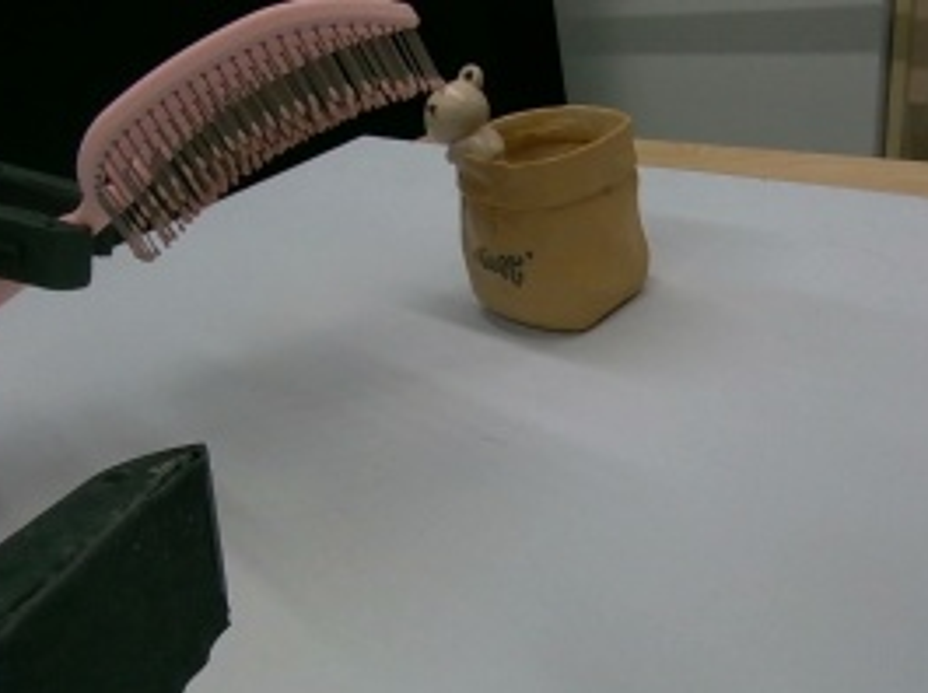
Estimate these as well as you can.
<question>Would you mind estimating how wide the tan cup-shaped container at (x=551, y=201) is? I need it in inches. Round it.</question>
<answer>3 inches</answer>
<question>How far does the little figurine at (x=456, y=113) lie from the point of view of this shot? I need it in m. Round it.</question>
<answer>0.31 metres</answer>
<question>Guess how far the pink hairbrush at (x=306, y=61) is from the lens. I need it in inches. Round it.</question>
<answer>9 inches</answer>
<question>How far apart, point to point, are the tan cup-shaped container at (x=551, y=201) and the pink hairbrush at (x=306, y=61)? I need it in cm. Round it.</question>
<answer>11 centimetres</answer>
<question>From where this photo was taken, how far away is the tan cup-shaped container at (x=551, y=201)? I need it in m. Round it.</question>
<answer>0.30 metres</answer>
